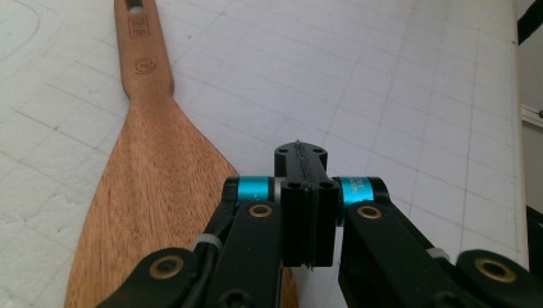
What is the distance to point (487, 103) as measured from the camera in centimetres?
16.6

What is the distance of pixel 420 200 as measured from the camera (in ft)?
0.421

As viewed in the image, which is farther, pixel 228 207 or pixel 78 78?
pixel 78 78

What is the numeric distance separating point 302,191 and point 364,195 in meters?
0.018

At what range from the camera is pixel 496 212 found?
0.129m

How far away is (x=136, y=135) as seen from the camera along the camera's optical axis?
12.4cm

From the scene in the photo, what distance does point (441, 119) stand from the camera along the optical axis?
155 millimetres

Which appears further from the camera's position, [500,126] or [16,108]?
[500,126]

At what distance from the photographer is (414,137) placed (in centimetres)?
14.7

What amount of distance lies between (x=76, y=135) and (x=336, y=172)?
12.4 cm

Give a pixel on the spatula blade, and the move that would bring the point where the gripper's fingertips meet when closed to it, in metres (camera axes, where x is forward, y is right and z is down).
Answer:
(147, 173), offset (0.003, -0.062, 0.002)

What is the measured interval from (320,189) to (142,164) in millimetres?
80

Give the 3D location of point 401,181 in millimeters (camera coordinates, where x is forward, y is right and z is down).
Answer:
(133, 63, 14)

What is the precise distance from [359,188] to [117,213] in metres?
0.090

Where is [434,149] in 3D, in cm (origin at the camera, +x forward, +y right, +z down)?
(14.4, 8.6, -0.2)

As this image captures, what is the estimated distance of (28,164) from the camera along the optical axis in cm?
12.0

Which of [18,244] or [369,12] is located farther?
[369,12]

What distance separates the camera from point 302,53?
0.172 m
